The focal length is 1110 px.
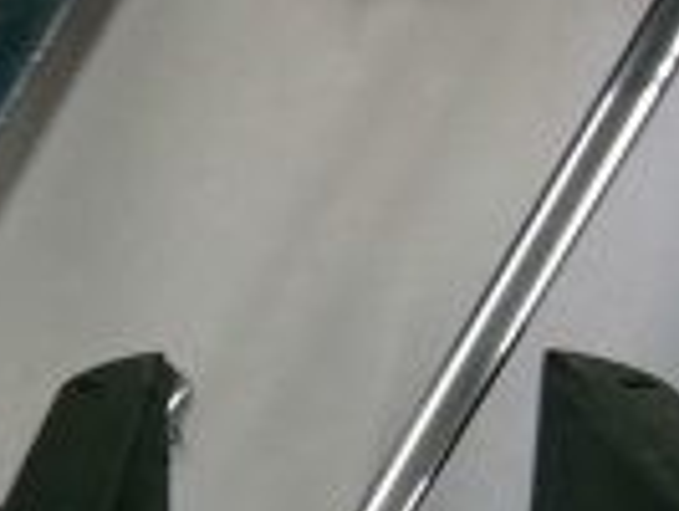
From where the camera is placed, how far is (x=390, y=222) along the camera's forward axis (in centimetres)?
16.5

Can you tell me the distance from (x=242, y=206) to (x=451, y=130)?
3.3cm

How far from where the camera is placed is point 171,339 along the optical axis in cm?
16.3

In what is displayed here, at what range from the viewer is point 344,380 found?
158 millimetres

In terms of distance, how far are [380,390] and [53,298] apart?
5.2 centimetres

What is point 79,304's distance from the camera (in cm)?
16.6

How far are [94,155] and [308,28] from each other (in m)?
0.039

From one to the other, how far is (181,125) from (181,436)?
0.161ft

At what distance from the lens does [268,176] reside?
0.557ft

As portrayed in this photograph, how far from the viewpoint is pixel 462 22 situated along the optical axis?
0.175 m

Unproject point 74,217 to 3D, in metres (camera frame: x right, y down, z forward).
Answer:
(-0.041, -0.006, 0.171)

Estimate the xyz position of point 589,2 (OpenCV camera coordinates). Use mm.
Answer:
(37, -37, 173)

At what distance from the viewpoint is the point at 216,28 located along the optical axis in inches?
7.05

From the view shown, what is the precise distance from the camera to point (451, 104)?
0.170m

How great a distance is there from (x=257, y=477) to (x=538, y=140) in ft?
0.210

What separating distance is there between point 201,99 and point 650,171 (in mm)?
68

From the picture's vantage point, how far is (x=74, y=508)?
7.4 cm

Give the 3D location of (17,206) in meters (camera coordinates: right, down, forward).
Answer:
(-0.051, -0.007, 0.172)
